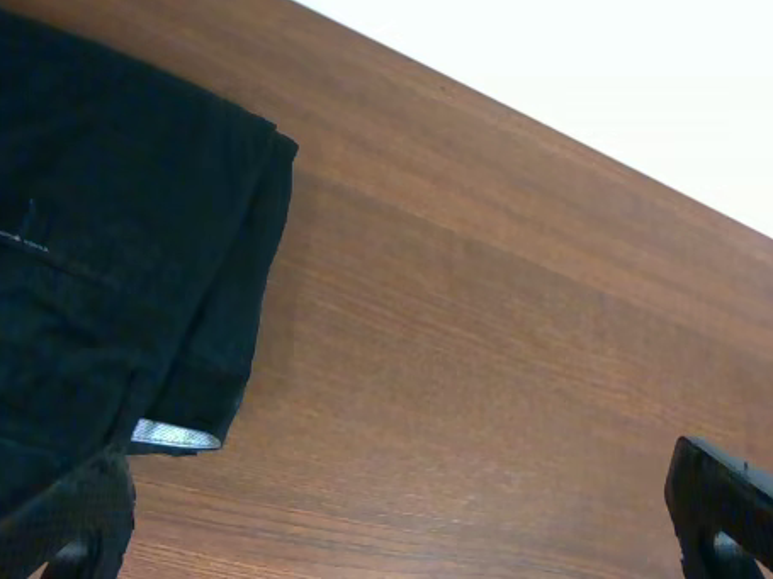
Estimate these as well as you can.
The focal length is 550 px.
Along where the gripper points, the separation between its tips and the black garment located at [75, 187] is 0.233 meters.
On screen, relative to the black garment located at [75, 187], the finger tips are lower.
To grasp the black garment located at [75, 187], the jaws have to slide left.
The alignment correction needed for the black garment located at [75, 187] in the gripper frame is 0.189 meters to the left and 0.021 meters down.
